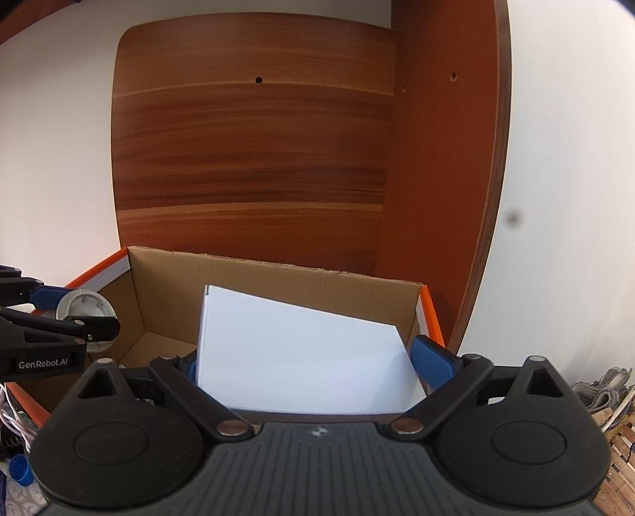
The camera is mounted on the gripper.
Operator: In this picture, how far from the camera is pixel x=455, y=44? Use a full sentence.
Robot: In this image, the depth of pixel x=455, y=44 is roughly 16.5 cm.
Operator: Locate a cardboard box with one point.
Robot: x=278, y=278
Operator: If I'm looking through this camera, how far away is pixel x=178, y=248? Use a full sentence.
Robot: The depth of pixel x=178, y=248 is 31.3 cm.
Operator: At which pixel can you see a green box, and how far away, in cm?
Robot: This image doesn't seem to have a green box in it.
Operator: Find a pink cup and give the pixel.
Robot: I don't see a pink cup.
